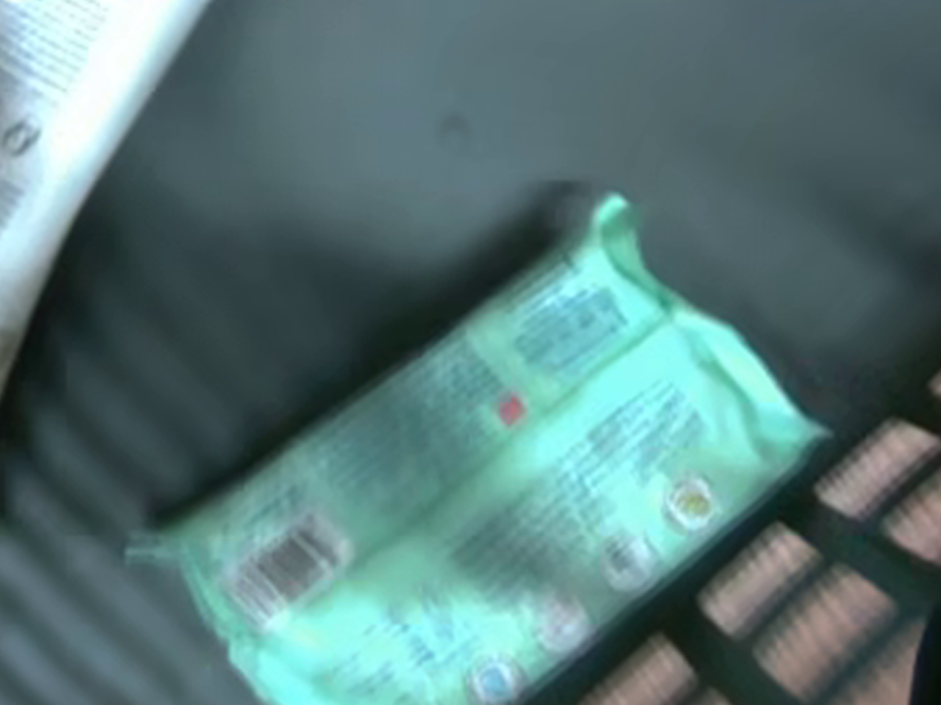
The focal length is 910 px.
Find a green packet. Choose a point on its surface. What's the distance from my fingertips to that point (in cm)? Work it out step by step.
Where the fingertips would meet: at (416, 646), depth ≈ 9.5 cm
Green packet: at (456, 528), depth ≈ 19.4 cm
Forward = object depth - fingertip depth = 19.4 - 9.5 = 9.9 cm
Right of the fingertips ≈ 0.8 cm
Down from the fingertips ≈ 1.0 cm
Straight-line distance = sqrt(forward^2 + right^2 + down^2) = sqrt(9.9^2 + 0.8^2 + 1.0^2) = 10.0 cm
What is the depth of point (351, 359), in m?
0.210
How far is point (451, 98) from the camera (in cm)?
21.0
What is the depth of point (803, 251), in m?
0.221
